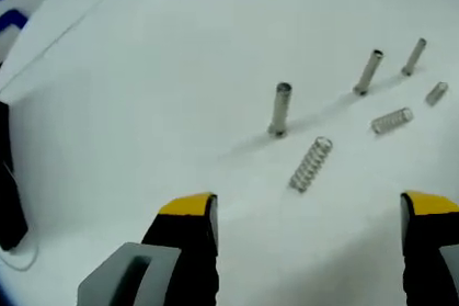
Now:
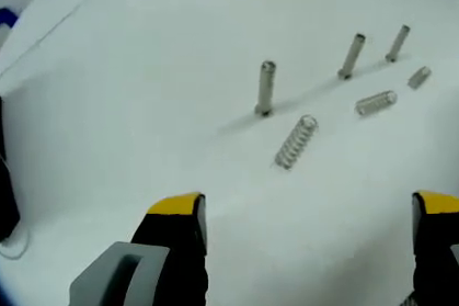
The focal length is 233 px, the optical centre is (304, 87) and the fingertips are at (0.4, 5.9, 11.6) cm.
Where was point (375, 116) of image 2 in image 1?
[390, 135]
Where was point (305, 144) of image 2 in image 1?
[320, 166]
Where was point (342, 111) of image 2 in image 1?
[357, 130]
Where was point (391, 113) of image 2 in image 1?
[407, 131]
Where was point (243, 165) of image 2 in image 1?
[257, 187]
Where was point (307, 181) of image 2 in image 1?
[321, 204]
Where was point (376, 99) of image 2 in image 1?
[392, 117]
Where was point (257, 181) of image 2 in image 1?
[272, 203]
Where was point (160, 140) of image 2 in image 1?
[170, 159]
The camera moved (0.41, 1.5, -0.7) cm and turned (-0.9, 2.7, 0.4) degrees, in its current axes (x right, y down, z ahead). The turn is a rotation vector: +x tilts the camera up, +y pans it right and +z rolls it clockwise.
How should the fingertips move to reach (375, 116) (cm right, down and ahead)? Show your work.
In image 1: (390, 135)
Lens distortion: too large to triangulate
Depth by eye ≈ 24.5 cm
Right of the camera ≈ 7.7 cm
Down from the camera ≈ 3.2 cm
Offset = (right, down, depth) - fingertips = (7.7, 3.2, 24.5) - (0.4, 5.9, 11.6) = (7.3, -2.7, 12.9) cm
Between the fingers? no
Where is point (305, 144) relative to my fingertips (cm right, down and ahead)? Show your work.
In image 1: (320, 166)
Lens distortion: too large to triangulate
Depth by eye ≈ 20.4 cm
Right of the camera = (x - centre x) · depth / focal length = (305 - 304) · 20.4 / 233 = 0.1 cm
Down from the camera = (y - centre y) · depth / focal length = (144 - 87) · 20.4 / 233 = 5.0 cm
Offset = (right, down, depth) - fingertips = (0.1, 5.0, 20.4) - (0.4, 5.9, 11.6) = (-0.3, -0.9, 8.8) cm
Between the fingers? no
